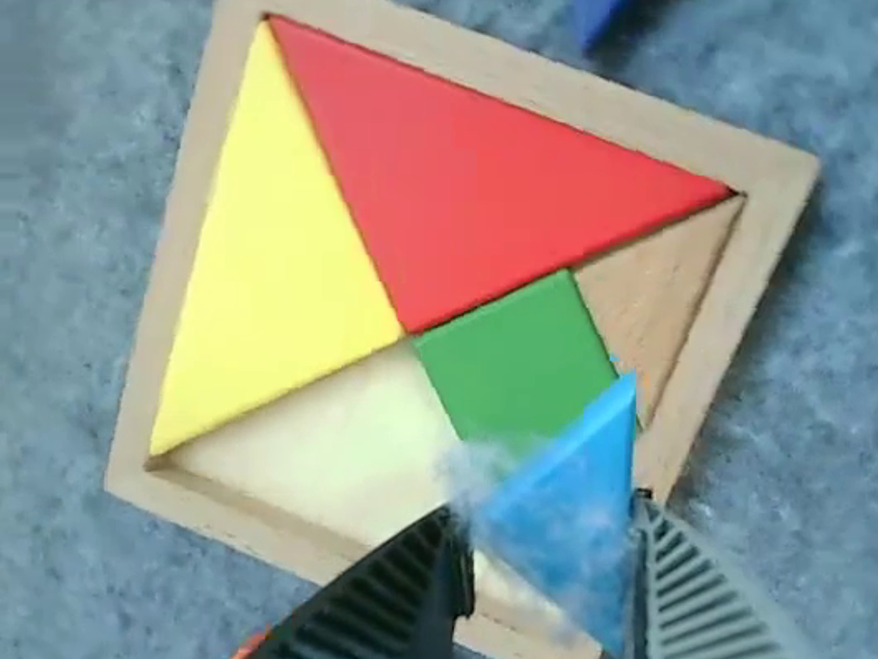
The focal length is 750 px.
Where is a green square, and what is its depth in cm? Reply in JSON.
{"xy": [512, 361], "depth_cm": 15.3}
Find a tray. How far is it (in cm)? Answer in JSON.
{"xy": [776, 186], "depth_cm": 13.7}
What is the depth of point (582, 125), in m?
0.141
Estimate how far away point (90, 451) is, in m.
0.193
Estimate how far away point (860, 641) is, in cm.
16.0
